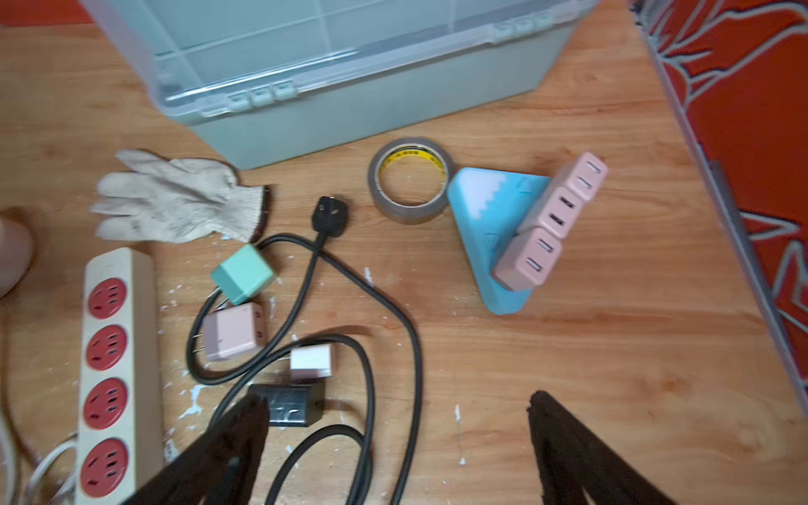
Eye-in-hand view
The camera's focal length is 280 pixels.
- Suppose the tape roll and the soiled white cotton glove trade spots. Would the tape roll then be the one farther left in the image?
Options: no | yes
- yes
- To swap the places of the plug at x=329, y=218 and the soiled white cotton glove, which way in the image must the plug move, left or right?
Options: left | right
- left
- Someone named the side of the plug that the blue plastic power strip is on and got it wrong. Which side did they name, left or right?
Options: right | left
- left
